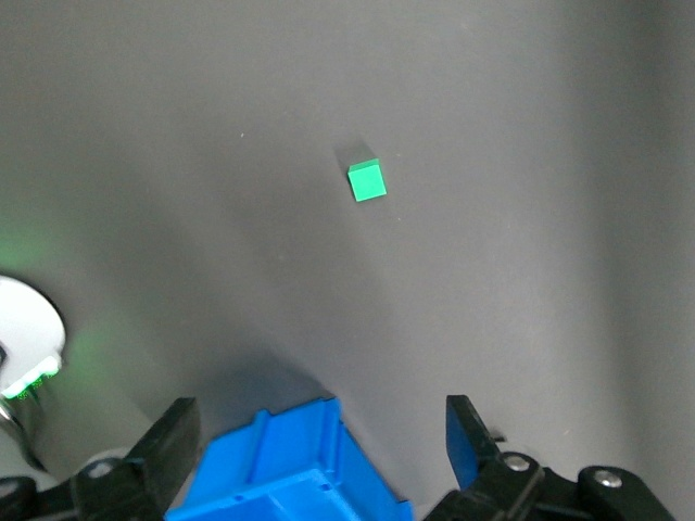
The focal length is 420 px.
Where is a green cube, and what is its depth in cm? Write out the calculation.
Position in the image: (365, 176)
Edges: (362, 163), (371, 197)
Apparent size = sqrt((371 - 362)^2 + (197 - 163)^2) = 35 px
Actual size: about 4.0 cm
Distance = focal length * actual size / apparent size = 420 * 4.0 / 35 = 48.0 cm
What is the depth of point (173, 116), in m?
0.49
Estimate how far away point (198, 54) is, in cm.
45.6
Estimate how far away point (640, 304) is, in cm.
56.1
